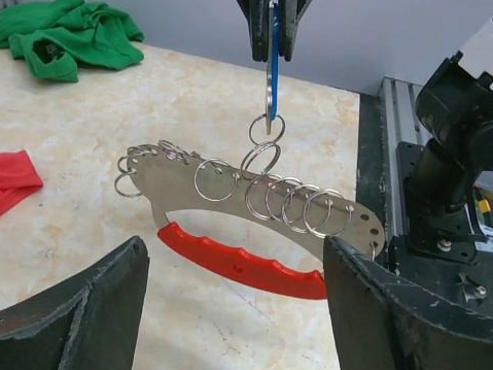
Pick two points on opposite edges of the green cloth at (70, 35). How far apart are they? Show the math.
True span ≈ 20.7 cm
Edge pixels: (12, 56), (129, 15)
Span in pixels = √((129 - 12)² + (56 - 15)²) = 124 px
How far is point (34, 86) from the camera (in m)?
0.549
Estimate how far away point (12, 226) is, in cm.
36.6
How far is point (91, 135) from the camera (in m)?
0.481
